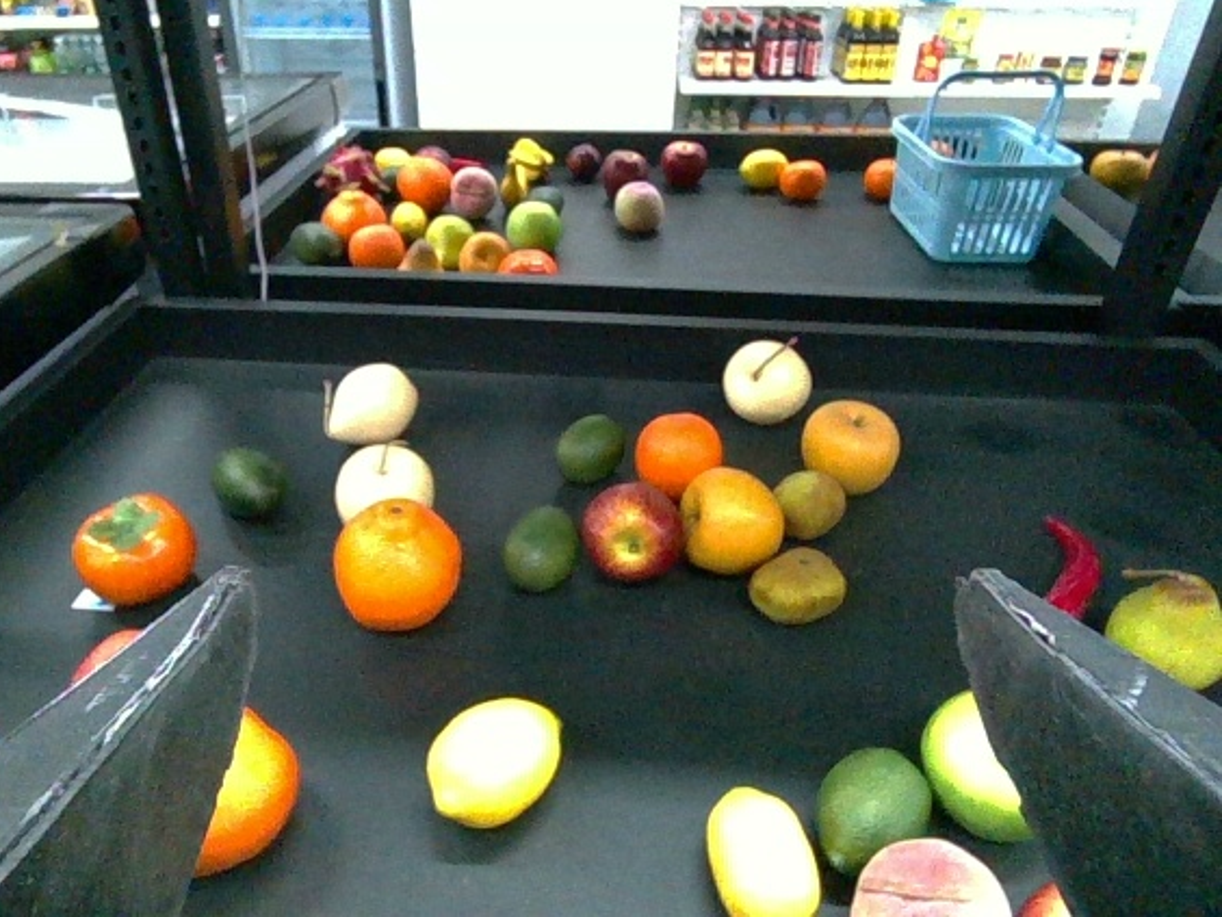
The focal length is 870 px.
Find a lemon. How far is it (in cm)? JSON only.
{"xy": [490, 757], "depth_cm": 49.7}
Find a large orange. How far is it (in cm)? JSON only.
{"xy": [395, 562], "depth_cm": 61.8}
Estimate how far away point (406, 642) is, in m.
0.641
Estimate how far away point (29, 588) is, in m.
0.693
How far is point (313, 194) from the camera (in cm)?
145.6
